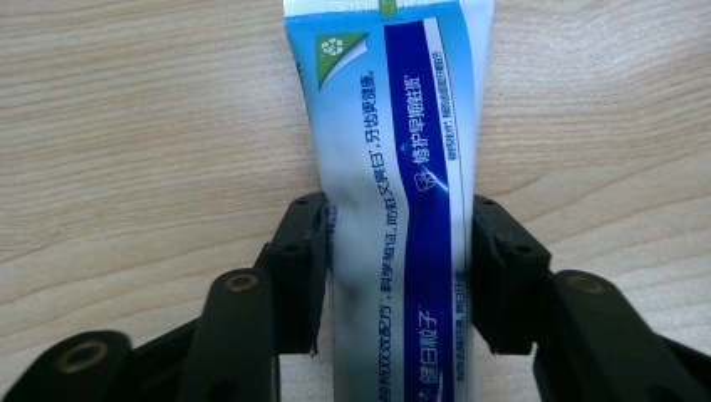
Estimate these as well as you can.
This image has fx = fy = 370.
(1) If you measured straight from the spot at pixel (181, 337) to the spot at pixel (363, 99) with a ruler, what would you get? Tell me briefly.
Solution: About 2.6 inches.
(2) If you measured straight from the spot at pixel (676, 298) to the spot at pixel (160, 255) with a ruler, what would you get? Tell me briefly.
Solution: About 6.2 inches.
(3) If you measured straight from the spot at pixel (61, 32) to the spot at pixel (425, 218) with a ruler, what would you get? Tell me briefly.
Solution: About 5.4 inches.
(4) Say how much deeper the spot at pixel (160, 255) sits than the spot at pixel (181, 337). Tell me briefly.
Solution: The spot at pixel (160, 255) sits 2.1 inches further back.
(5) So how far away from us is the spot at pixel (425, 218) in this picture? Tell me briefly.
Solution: Approximately 3.4 inches.
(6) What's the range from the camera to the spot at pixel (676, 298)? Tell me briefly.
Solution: The spot at pixel (676, 298) sits about 4.1 inches away.
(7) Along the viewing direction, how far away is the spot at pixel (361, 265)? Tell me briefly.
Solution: It's about 3.6 inches away.
